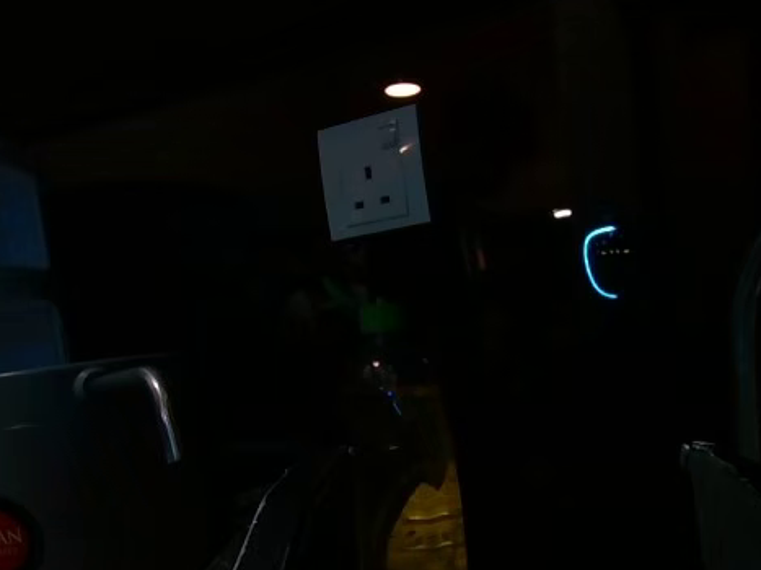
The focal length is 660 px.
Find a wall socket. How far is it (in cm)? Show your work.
Location: (372, 166)
Edge pixels: (365, 117), (381, 230)
Size in the image = √((381 - 365)² + (230 - 117)²) = 114 px
Physical size ≈ 8.0 cm
Distance = focal length × physical size / size in the image = 660 × 8.0 / 114 = 46.3 cm
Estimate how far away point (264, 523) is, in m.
0.078
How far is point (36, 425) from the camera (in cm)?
34.8
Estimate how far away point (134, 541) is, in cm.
36.4
